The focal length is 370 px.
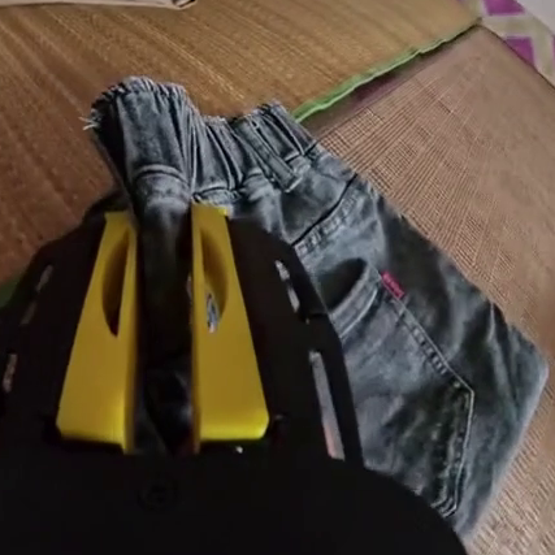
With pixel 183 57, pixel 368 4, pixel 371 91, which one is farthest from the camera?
pixel 368 4

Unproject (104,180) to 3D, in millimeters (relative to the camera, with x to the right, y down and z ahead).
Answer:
(-145, -80, 279)

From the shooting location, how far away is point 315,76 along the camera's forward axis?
0.50 m

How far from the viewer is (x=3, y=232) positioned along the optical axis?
0.738 ft

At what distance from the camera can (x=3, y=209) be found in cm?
23.1

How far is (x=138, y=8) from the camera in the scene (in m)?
0.42

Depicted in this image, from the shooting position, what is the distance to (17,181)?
0.24 meters

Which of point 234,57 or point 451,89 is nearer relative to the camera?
point 234,57

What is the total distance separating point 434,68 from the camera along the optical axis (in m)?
0.72

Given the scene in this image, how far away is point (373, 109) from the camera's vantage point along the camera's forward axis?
0.53m

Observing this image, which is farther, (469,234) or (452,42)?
(452,42)

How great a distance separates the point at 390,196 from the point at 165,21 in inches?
15.67

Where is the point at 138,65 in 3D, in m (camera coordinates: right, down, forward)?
(-0.154, -0.247, 0.360)

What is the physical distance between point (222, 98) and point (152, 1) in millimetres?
241

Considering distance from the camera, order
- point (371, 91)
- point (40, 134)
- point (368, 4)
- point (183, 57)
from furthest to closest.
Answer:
point (368, 4)
point (371, 91)
point (183, 57)
point (40, 134)

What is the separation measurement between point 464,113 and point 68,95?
715 mm

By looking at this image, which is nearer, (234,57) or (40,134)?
(40,134)

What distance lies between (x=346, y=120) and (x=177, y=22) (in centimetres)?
28.6

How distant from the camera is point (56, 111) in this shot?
28.8 centimetres

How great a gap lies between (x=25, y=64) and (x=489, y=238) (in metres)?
0.65

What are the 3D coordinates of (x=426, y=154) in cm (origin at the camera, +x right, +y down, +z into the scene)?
(23.5, -17.4, 52.9)

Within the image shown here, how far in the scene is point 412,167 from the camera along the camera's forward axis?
19.62 inches

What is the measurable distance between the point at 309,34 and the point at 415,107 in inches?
8.84
